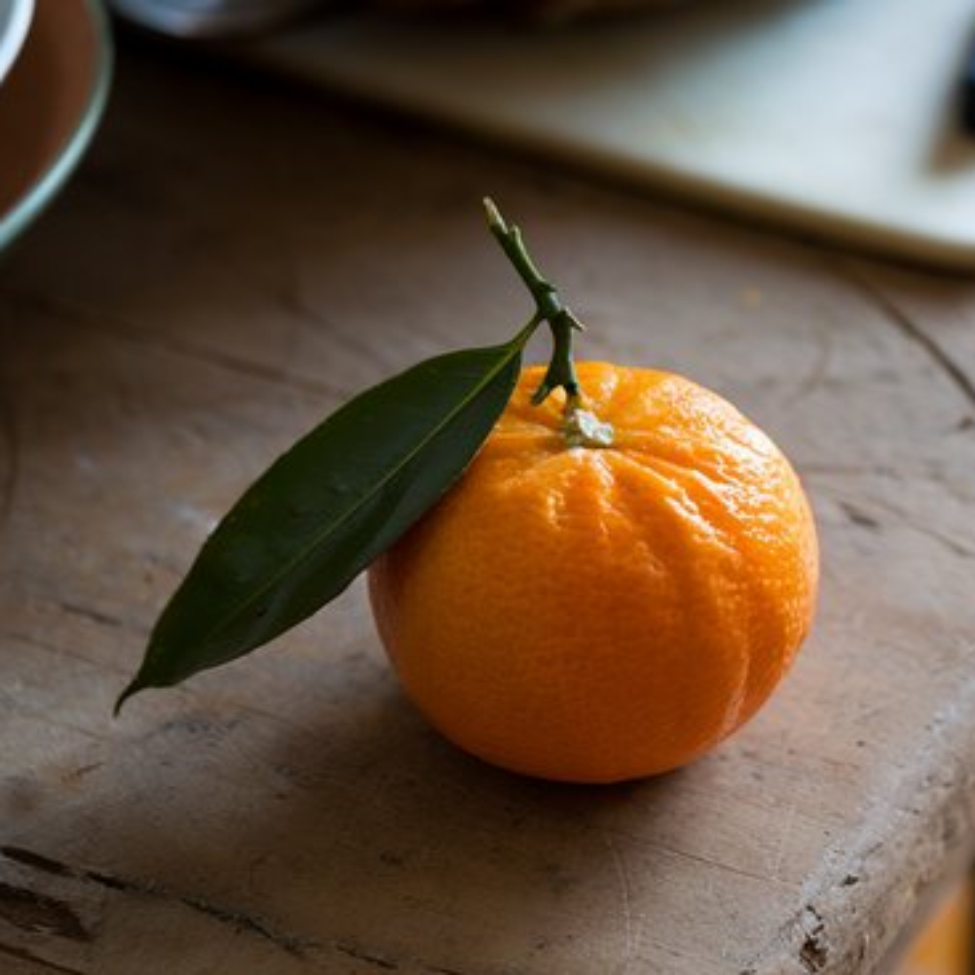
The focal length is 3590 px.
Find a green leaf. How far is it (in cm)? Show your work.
Location: (328, 508)
Edges: (115, 705), (524, 333)
Apparent size = sqrt((524 - 115)^2 + (705 - 333)^2) = 553 px
Physical size ≈ 7.9 cm
Distance = focal length * physical size / apparent size = 3590 * 7.9 / 553 = 51.3 cm
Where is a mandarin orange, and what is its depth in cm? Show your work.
Location: (604, 585)
Edges: (413, 697), (790, 468)
Apparent size = sqrt((790 - 413)^2 + (697 - 468)^2) = 441 px
Physical size ≈ 6.3 cm
Distance = focal length * physical size / apparent size = 3590 * 6.3 / 441 = 51.3 cm
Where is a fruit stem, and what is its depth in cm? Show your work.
Location: (559, 336)
Edges: (492, 200), (593, 444)
Apparent size = sqrt((593 - 492)^2 + (444 - 200)^2) = 264 px
Physical size ≈ 3.8 cm
Distance = focal length * physical size / apparent size = 3590 * 3.8 / 264 = 51.7 cm
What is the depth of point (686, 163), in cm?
66.0
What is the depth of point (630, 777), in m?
0.530
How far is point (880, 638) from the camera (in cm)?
56.4
